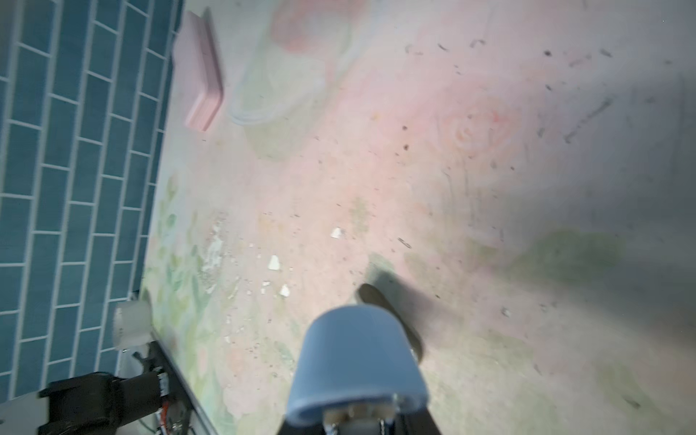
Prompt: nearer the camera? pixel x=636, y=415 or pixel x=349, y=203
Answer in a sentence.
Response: It's pixel x=636, y=415.

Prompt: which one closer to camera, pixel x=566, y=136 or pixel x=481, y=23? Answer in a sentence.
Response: I'd say pixel x=566, y=136.

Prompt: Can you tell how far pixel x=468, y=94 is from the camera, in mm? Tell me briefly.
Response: 174 millimetres.

